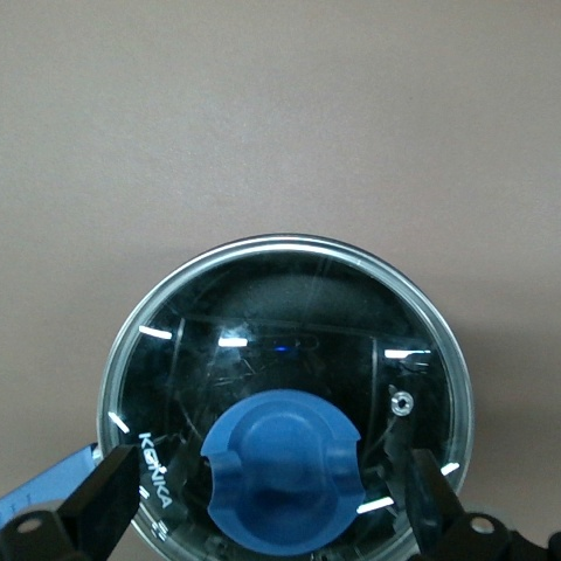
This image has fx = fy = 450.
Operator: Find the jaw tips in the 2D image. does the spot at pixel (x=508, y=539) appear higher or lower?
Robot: The spot at pixel (x=508, y=539) is lower in the 2D image.
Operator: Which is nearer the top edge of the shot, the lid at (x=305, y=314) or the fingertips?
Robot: The lid at (x=305, y=314) is closer to the top edge than the fingertips.
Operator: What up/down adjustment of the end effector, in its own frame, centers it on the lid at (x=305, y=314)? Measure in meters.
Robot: It's 0.046 m up.
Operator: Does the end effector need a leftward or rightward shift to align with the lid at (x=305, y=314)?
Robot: I'm going with right.
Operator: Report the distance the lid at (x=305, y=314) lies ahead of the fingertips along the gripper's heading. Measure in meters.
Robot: Approx. 0.039 m.
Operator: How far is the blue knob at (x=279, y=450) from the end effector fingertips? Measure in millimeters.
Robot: The blue knob at (x=279, y=450) is 6 mm away.
